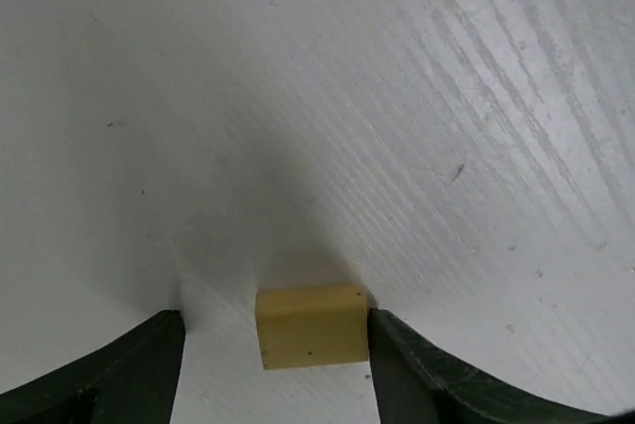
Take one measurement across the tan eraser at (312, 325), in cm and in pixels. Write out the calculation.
Actual span: about 2.5 cm
Opposite edges: (309, 285), (316, 365)
Span in pixels = sqrt((316 - 309)^2 + (365 - 285)^2) = 80 px
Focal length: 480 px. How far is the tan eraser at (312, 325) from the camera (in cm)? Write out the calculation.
Distance from the camera = focal length * actual span / span in pixels = 480 * 2.5 / 80 = 15.0 cm
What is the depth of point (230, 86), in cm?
12.0
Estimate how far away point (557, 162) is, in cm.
12.9
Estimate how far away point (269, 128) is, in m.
0.124
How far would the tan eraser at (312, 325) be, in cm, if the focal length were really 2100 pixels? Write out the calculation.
Distance from the camera = focal length * actual span / span in pixels = 2100 * 2.5 / 80 = 65.6 cm
